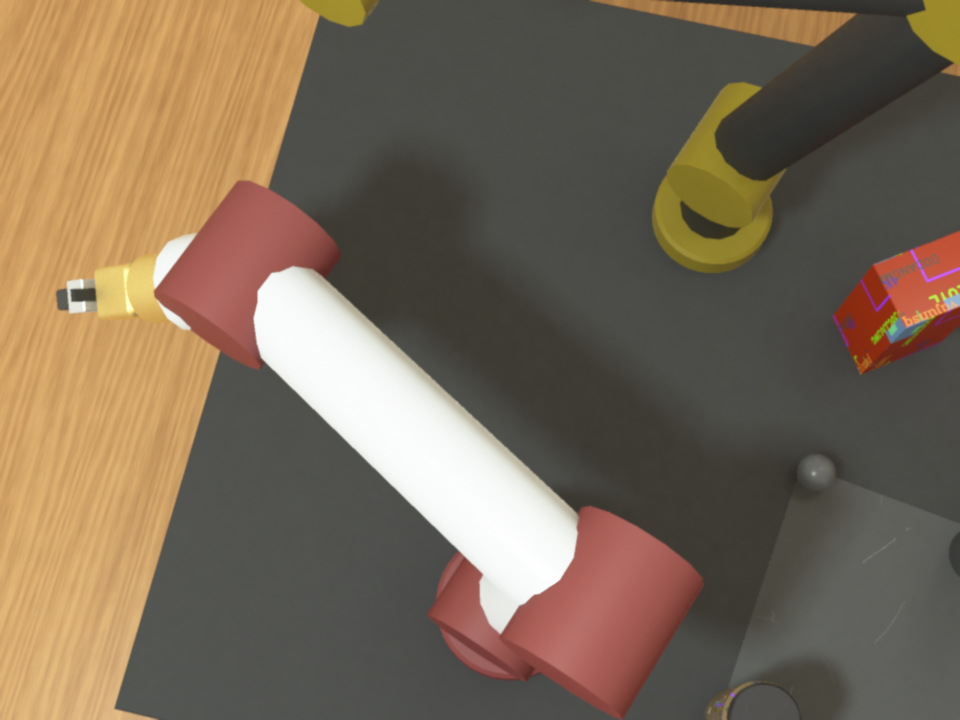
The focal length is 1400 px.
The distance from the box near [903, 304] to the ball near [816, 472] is 0.19 metres.
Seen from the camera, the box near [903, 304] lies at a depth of 1.29 metres.
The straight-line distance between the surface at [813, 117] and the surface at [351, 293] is 0.54 metres.
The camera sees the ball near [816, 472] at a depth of 1.37 metres.
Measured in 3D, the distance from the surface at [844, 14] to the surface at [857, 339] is 1.18 metres.
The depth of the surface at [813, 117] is 1.12 metres.
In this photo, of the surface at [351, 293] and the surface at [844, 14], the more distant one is the surface at [844, 14].
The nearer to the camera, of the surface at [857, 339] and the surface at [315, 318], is the surface at [315, 318].
